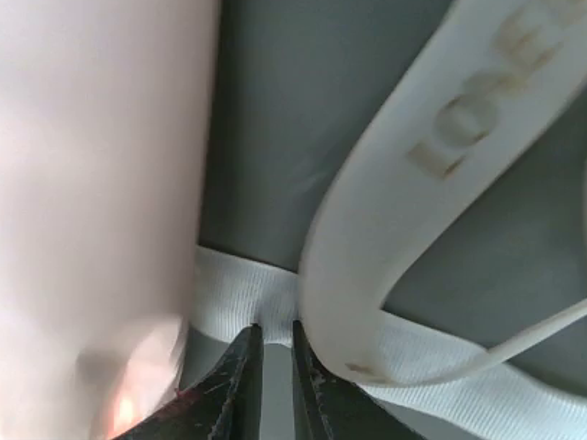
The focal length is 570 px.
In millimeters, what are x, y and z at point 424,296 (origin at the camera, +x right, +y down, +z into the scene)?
(29, 17, 123)

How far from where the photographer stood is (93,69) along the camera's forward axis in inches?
3.64

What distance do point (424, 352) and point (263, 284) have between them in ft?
0.14

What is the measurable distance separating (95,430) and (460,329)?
3.45 inches

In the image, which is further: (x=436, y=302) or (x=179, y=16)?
(x=436, y=302)

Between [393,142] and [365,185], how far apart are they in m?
0.01

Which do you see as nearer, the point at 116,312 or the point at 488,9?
the point at 488,9

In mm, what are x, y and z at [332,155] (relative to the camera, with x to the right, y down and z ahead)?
(8, -13, 119)

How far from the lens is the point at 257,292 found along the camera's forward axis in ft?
0.46

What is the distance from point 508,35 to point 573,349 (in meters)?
0.07

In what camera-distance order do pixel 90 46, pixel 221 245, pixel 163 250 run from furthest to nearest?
pixel 221 245 → pixel 163 250 → pixel 90 46

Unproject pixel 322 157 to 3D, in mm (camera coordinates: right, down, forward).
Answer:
(6, -13, 120)

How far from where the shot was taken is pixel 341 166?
119mm

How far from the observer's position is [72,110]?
0.310ft

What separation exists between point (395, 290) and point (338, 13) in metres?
0.06

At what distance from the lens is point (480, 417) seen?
13.2cm

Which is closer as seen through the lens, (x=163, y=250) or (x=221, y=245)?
(x=163, y=250)

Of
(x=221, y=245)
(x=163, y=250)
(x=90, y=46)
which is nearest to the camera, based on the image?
(x=90, y=46)

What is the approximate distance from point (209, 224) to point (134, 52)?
0.05 m

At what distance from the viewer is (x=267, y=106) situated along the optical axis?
0.12 meters

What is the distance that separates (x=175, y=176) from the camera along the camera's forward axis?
107 millimetres

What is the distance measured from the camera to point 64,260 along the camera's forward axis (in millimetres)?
104

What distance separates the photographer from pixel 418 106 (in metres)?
0.10
